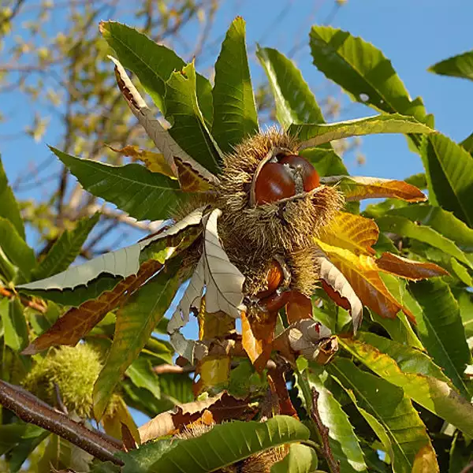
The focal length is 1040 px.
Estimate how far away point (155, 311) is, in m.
0.627
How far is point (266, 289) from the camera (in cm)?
62.3
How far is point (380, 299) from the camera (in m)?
0.610
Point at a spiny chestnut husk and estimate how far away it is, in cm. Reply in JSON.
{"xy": [272, 215], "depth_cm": 61.0}
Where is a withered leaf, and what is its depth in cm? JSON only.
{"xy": [91, 311], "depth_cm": 62.8}
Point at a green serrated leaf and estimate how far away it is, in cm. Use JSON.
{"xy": [133, 332], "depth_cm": 62.3}
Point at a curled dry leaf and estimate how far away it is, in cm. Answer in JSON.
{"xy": [110, 260], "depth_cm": 59.3}
